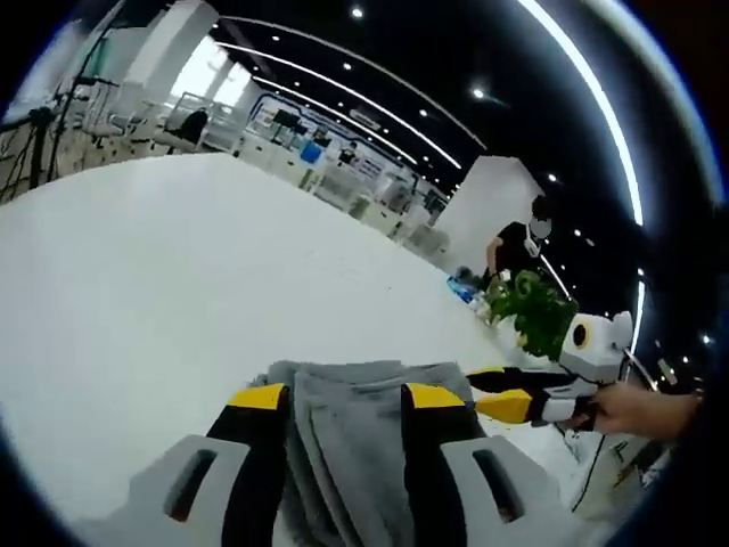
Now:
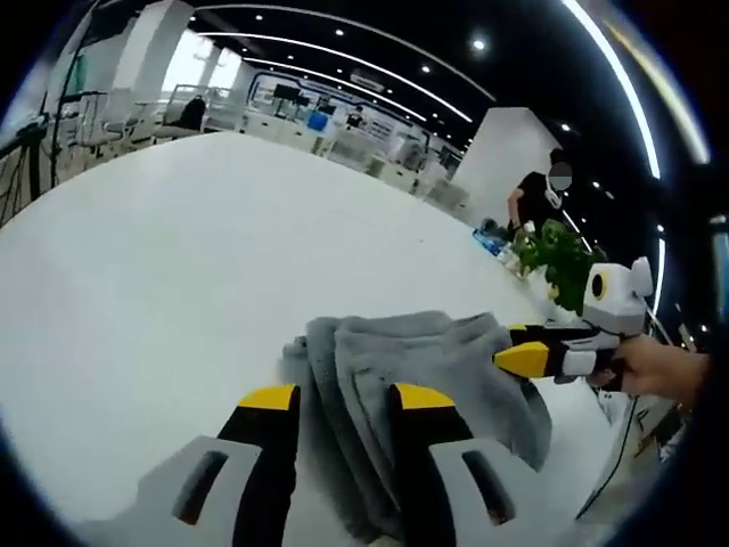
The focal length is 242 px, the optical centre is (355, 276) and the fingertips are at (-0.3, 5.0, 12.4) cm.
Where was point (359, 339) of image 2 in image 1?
[314, 382]
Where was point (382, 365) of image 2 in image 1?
[335, 406]
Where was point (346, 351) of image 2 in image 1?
[303, 391]
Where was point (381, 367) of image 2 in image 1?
[334, 407]
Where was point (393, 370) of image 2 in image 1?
[346, 412]
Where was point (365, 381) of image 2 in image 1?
[321, 416]
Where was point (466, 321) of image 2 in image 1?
[425, 368]
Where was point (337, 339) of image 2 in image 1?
[296, 379]
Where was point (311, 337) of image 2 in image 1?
[272, 376]
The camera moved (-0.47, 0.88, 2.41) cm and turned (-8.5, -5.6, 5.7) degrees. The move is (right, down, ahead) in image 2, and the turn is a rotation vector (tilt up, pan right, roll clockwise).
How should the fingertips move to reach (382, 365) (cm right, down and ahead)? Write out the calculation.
Match in image 1: (335, 406)
Lens distortion: too large to triangulate
Estimated depth ≈ 13.5 cm
Right of the camera ≈ 1.6 cm
Down from the camera ≈ 5.2 cm
Offset = (right, down, depth) - fingertips = (1.6, 5.2, 13.5) - (-0.3, 5.0, 12.4) = (1.9, 0.2, 1.1) cm
Between the fingers? maybe
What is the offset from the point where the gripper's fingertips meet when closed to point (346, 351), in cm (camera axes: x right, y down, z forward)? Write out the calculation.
Match in image 1: (303, 391)
Lens distortion: small
Without the rotation = (303, 391) rotated by (8.5, 5.6, -5.7) degrees = (339, 351)
Shift in x = 339 - 346 = -7 px, too small to triangulate
Estimated depth ≈ 13.6 cm
Right of the camera = (x - centre x) * depth / focal length = (346 - 355) * 13.6 / 242 = -0.5 cm
Down from the camera = (y - centre y) * depth / focal length = (351 - 276) * 13.6 / 242 = 4.2 cm
Offset = (right, down, depth) - fingertips = (-0.5, 4.2, 13.6) - (-0.3, 5.0, 12.4) = (-0.2, -0.8, 1.2) cm
Between the fingers? maybe
